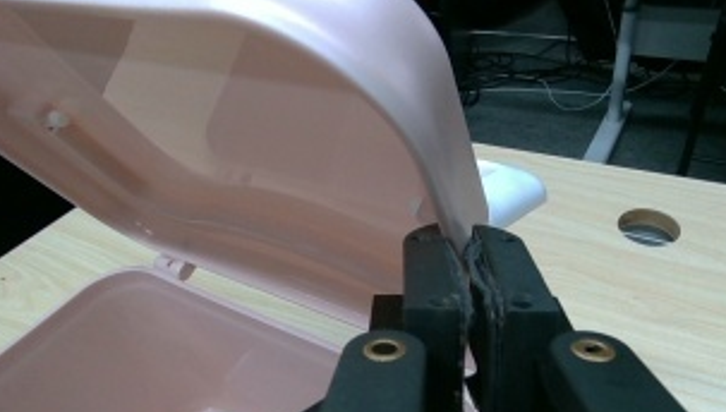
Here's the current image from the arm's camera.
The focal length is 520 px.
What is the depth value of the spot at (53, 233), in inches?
About 21.8 in from the camera.

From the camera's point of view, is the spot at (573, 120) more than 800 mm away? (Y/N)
Y.

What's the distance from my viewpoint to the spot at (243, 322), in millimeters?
248 mm or so.

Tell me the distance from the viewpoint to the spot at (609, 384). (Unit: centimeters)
It's roughly 5.8 cm from the lens.

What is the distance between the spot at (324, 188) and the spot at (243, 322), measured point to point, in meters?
About 0.103 m, straight-line.

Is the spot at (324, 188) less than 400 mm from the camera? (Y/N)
Y.

